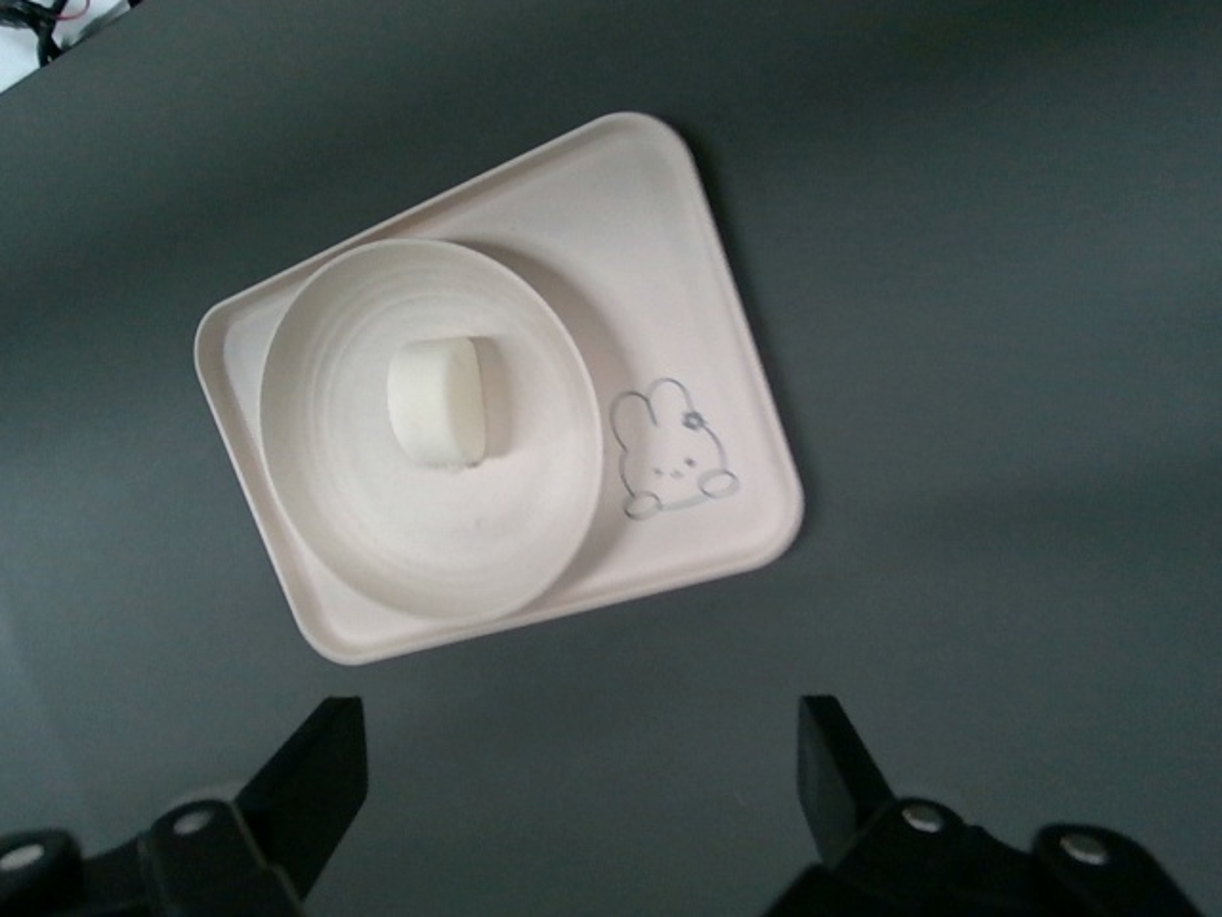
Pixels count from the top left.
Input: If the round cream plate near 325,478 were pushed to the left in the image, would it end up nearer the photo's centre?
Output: No
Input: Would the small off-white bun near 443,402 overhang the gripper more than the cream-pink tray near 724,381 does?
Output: No
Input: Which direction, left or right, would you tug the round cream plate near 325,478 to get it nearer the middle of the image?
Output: Right
